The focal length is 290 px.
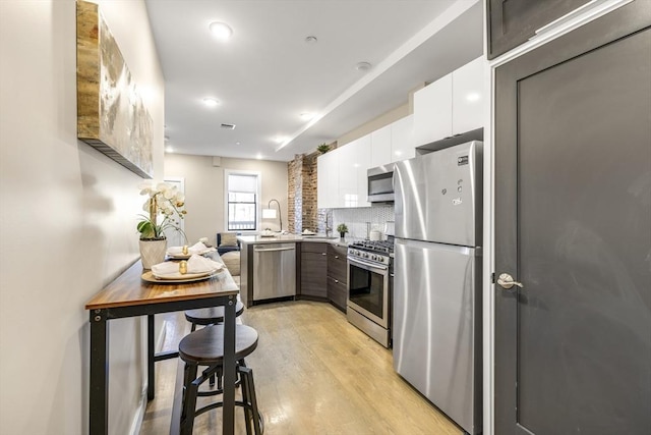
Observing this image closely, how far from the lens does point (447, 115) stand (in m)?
2.17

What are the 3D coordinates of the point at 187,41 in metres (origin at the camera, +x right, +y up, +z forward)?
(-1.23, 1.57, 2.59)

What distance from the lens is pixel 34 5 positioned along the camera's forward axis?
73 centimetres

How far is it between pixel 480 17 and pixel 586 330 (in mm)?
2042

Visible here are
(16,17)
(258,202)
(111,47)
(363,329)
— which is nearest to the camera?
(16,17)

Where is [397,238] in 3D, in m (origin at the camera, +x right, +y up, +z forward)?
(0.59, -0.18, 2.39)

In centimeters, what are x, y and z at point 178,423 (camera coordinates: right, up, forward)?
(-81, -113, 160)

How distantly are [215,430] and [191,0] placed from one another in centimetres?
292

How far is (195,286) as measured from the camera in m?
1.28

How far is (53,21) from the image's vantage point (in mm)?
830

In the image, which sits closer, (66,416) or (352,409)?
(66,416)

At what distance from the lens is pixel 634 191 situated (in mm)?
1059

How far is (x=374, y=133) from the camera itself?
3.62 meters

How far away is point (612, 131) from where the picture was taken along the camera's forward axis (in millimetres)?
1114

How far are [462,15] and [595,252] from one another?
177 cm

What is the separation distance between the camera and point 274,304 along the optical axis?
14.2 feet

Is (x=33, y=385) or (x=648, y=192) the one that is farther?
(x=648, y=192)

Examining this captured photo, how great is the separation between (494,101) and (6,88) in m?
1.89

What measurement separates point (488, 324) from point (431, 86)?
5.82 feet

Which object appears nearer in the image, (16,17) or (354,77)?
(16,17)

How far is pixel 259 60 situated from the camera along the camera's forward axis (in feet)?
9.62

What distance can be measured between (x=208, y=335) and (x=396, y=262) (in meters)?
1.48

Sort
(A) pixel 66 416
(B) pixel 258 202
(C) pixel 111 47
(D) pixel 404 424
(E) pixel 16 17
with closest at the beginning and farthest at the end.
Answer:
(E) pixel 16 17 → (A) pixel 66 416 → (C) pixel 111 47 → (D) pixel 404 424 → (B) pixel 258 202
